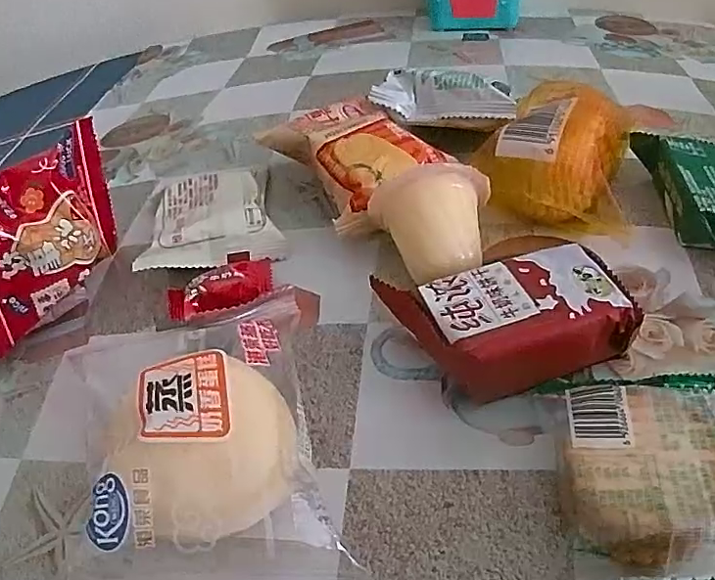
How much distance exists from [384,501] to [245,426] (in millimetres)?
48

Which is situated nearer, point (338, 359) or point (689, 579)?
point (689, 579)

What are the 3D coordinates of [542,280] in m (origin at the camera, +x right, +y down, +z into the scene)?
(0.060, -0.004, 0.192)

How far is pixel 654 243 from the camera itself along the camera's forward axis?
0.238 m

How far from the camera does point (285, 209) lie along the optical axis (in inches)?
11.33

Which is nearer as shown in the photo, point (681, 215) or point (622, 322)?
point (622, 322)

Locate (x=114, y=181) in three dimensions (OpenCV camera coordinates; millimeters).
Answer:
(-149, -72, 347)

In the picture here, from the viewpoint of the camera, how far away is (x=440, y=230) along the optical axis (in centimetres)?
21.6

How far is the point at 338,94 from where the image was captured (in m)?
0.379

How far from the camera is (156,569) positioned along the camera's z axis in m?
0.131

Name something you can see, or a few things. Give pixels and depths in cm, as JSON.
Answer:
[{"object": "biscuit pack", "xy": [653, 490], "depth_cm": 13.6}, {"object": "jelly cup", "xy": [436, 220], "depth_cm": 21.7}, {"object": "red wafer pack", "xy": [510, 319], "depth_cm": 18.0}, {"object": "steamed bun pack", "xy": [200, 450], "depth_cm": 14.7}]

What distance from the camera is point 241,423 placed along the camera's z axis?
0.508ft

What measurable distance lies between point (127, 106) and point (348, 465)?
14.76 inches

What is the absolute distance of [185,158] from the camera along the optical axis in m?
0.347

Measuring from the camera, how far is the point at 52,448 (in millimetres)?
204

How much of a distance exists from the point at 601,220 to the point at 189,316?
0.584 ft

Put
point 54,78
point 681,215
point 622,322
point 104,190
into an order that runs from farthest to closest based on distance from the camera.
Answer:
1. point 54,78
2. point 104,190
3. point 681,215
4. point 622,322

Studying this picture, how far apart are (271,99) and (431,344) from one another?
0.266 m
